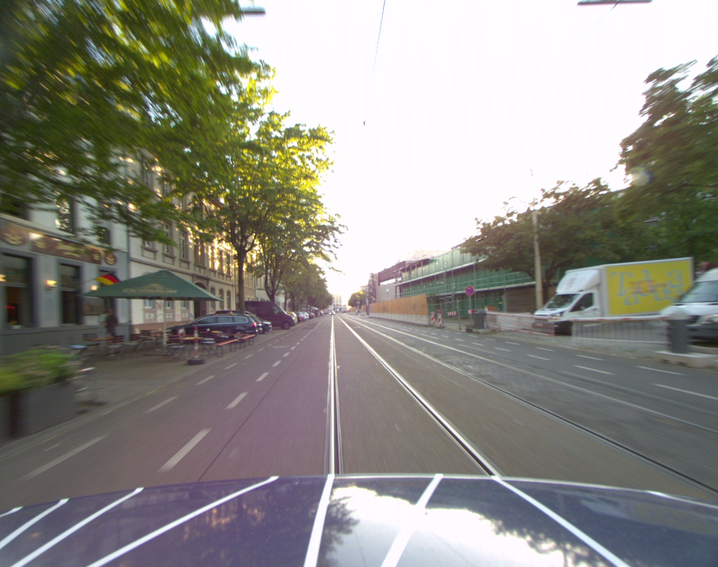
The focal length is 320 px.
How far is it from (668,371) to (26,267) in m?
19.6

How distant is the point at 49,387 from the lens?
407 cm

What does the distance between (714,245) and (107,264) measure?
112ft

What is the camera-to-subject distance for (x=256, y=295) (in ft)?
140

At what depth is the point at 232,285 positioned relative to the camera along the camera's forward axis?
32.1 metres

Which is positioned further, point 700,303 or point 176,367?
point 700,303

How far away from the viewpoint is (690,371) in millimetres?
8301

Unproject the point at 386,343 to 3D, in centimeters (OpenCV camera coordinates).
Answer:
(120, 285, 1498)

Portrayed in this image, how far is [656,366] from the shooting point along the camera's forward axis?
9.09 m

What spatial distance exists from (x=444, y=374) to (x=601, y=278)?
42.6ft

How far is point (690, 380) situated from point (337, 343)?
11446 millimetres

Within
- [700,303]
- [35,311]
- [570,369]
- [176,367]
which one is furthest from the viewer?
[700,303]

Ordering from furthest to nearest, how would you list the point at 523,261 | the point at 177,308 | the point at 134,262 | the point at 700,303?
the point at 523,261
the point at 177,308
the point at 134,262
the point at 700,303

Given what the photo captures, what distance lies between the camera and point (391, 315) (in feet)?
159

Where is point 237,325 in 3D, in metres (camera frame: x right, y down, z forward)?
(-6.43, 2.20, 15.94)

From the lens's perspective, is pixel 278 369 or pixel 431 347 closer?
pixel 278 369

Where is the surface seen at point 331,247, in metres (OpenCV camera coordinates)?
(-2.65, -3.11, 28.60)

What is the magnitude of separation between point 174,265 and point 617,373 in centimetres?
2265

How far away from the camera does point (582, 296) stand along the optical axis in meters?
16.5

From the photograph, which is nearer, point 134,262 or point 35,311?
point 35,311

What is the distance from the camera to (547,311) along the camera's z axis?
56.2 ft

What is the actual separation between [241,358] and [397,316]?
3355 cm

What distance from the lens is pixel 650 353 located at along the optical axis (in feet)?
36.1
